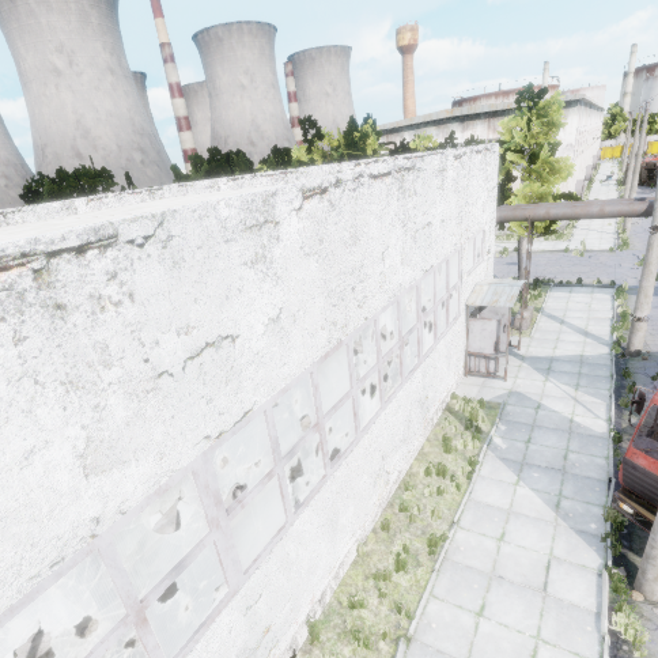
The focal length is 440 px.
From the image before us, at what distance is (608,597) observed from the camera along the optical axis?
8.09 meters

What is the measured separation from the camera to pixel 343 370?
1843 cm

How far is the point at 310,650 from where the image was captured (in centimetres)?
769

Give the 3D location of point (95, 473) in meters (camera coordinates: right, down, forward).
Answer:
(-2.26, 1.41, 4.06)

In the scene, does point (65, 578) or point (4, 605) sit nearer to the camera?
point (4, 605)

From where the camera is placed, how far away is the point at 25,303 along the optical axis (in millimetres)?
3476

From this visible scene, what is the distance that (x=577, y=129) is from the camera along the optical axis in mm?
38965

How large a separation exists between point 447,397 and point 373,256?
8.07m

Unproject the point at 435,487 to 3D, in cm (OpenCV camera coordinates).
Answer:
(286, 428, 1142)

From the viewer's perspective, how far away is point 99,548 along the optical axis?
417 centimetres

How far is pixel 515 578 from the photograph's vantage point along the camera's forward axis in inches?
341

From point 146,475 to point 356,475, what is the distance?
559 centimetres

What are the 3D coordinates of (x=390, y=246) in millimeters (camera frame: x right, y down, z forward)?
(1339, -1747, 9692)

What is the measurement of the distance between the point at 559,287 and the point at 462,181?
14.8 m

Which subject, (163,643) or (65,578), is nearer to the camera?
(163,643)

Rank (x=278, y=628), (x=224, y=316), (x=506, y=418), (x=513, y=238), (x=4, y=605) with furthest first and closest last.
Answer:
1. (x=513, y=238)
2. (x=506, y=418)
3. (x=278, y=628)
4. (x=224, y=316)
5. (x=4, y=605)

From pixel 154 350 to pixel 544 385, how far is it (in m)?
14.8

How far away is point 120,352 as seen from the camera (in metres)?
4.22

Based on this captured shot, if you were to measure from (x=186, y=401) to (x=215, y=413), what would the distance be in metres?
0.52

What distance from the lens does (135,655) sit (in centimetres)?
781

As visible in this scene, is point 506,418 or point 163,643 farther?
point 506,418

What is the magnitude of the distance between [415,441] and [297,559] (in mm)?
6056

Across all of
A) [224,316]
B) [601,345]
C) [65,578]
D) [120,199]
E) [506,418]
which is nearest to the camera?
[224,316]
